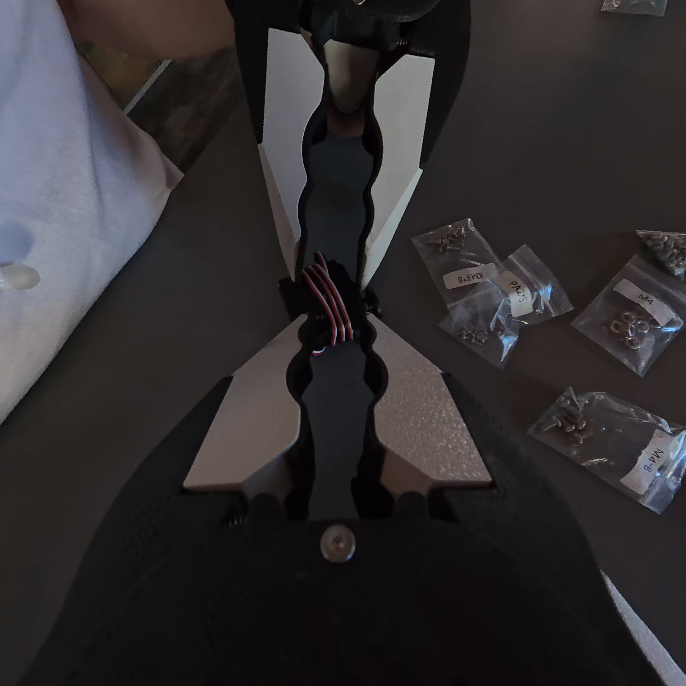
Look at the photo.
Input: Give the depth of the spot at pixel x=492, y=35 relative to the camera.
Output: 9.0in
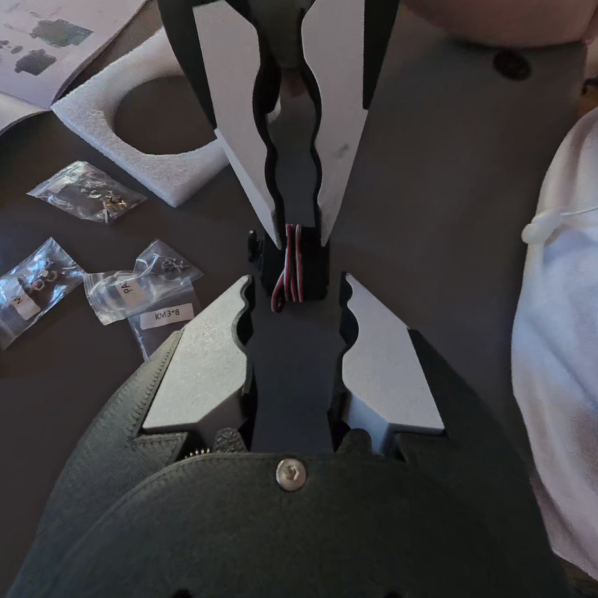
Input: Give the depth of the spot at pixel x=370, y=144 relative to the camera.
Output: 7.8in
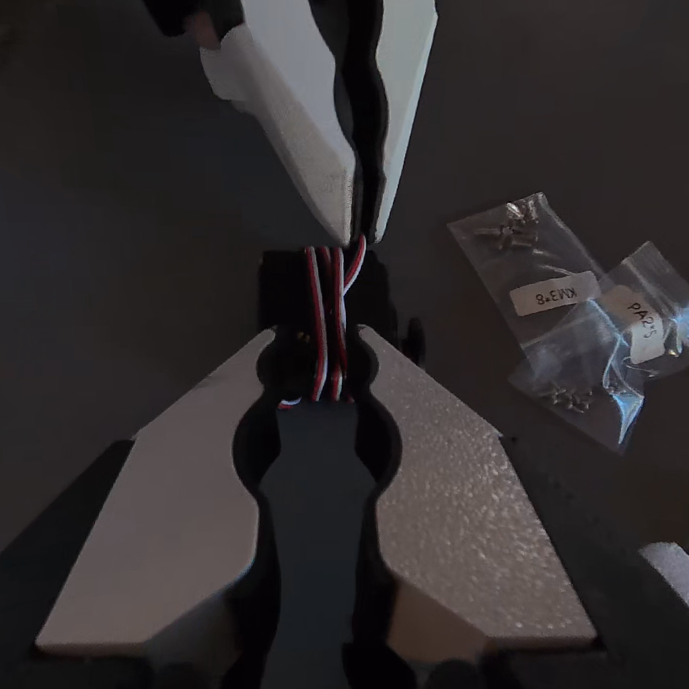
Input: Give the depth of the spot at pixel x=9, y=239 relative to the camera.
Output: 7.4in
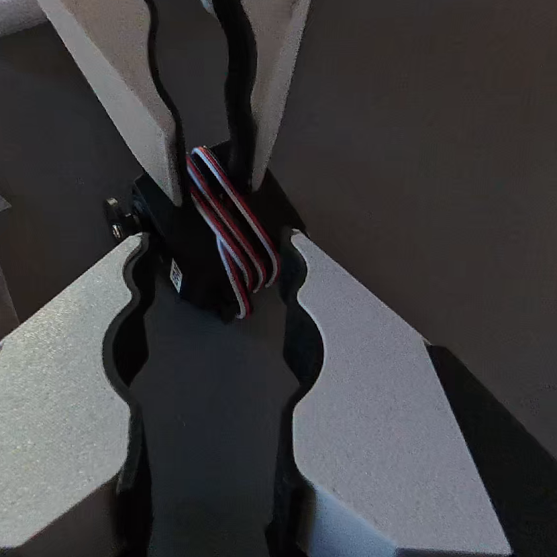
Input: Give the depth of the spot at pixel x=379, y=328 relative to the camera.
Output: 4.0in
